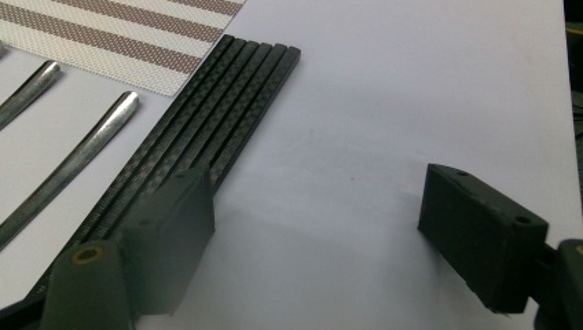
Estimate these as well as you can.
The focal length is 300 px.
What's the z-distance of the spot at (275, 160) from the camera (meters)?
0.118 meters
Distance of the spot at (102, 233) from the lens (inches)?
3.9 inches
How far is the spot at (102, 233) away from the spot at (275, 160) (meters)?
0.065 meters
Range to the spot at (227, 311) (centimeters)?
9.2 centimeters
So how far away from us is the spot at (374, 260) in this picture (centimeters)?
10.0 centimeters
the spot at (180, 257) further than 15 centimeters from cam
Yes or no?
no
